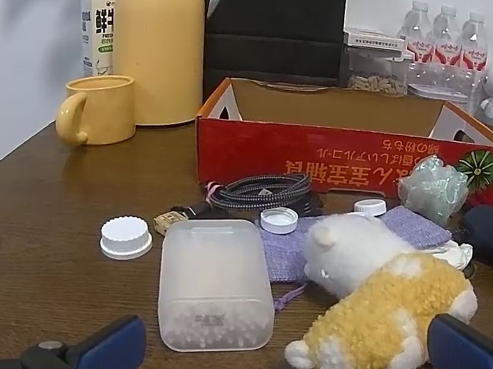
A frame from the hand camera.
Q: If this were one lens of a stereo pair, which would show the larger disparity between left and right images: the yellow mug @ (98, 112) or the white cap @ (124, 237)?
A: the white cap
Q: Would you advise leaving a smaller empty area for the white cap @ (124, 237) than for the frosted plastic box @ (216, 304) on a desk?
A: yes
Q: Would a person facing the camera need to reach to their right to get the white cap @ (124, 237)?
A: yes
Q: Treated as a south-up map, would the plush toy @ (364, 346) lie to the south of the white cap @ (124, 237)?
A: no
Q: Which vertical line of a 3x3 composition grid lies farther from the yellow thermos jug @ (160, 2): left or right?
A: right
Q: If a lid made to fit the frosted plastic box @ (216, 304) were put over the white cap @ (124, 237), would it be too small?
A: no
